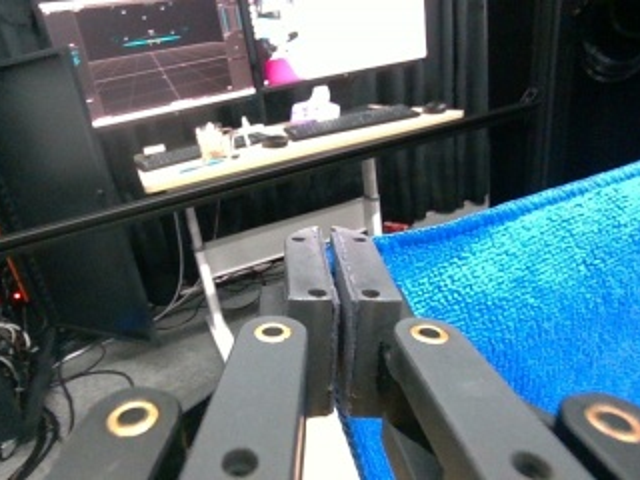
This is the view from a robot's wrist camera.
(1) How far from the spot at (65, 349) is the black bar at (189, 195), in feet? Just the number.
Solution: 4.0
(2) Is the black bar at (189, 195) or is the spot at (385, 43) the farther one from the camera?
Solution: spot at (385, 43)
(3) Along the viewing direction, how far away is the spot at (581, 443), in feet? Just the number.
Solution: 0.2
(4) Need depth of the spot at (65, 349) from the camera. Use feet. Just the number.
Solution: 5.7
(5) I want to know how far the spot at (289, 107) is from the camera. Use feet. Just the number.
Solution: 6.1
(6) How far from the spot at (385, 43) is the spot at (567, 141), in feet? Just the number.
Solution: 2.3
